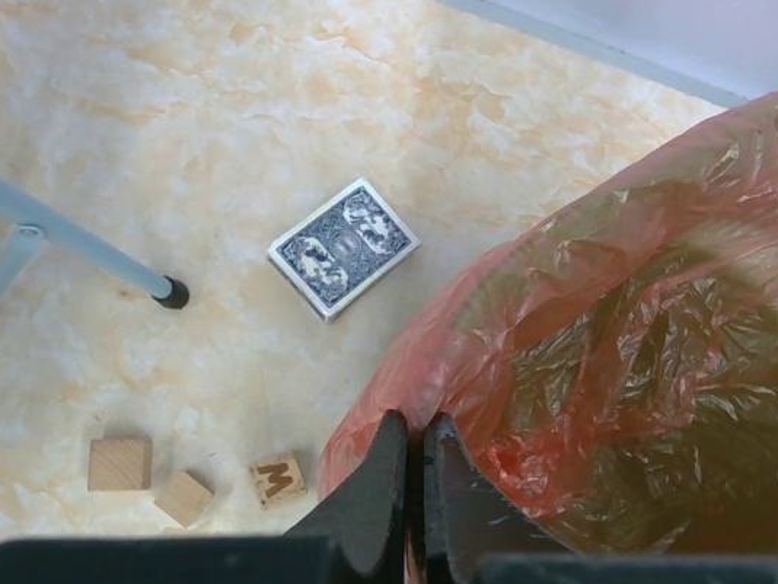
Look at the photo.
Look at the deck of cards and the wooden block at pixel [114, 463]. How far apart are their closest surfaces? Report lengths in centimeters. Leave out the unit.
13.3
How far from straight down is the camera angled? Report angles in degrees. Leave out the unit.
21
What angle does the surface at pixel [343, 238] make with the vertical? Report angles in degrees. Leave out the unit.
89
